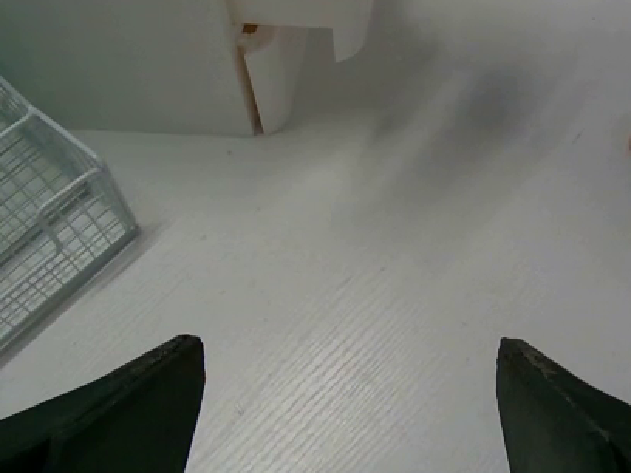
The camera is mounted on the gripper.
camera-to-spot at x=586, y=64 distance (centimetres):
46
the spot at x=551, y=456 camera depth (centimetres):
10
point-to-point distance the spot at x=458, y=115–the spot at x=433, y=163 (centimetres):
5
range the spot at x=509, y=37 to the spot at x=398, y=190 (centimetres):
17
